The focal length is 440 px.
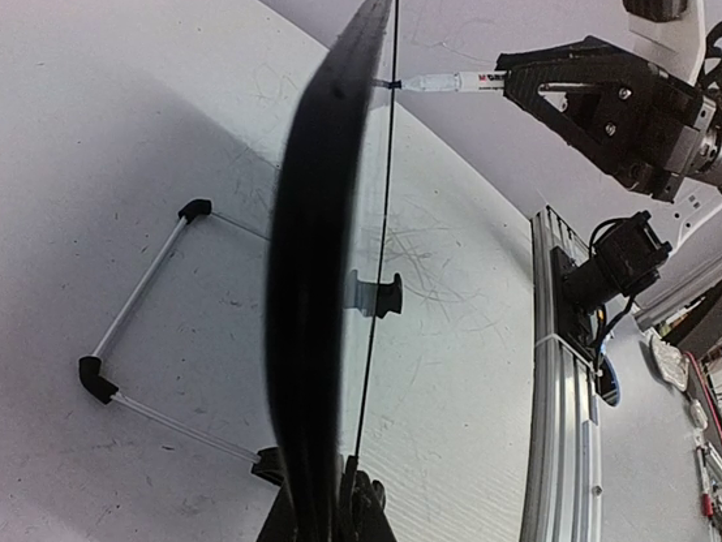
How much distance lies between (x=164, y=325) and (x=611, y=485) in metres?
0.486

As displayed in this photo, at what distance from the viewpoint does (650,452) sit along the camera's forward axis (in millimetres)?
521

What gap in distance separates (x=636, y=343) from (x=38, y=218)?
0.882 metres

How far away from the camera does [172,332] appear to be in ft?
0.769

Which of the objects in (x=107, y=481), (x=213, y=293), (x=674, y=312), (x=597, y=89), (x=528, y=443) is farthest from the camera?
(x=674, y=312)

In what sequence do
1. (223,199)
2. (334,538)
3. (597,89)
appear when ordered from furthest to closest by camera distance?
(223,199), (597,89), (334,538)

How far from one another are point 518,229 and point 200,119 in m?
0.475

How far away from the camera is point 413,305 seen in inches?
15.05

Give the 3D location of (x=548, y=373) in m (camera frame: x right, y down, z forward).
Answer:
(0.203, 0.110, 0.444)

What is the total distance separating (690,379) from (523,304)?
2.257ft

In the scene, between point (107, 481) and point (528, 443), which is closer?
point (107, 481)

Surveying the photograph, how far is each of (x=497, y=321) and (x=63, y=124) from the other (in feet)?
1.439

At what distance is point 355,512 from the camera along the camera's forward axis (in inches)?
2.98

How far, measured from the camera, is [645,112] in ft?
0.633

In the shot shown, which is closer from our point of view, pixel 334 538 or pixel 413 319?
pixel 334 538

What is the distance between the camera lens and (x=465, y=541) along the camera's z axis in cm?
26.9

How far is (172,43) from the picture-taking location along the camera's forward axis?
39.9 cm

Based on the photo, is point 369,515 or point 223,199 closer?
point 369,515

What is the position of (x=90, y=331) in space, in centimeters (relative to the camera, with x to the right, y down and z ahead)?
(-14.2, 3.3, 20.3)

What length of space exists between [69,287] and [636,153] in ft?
1.049

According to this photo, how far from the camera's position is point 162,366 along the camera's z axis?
219 millimetres

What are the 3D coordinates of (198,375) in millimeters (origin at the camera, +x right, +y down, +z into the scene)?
(-89, 59, 230)

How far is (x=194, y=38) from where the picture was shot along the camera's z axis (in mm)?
430
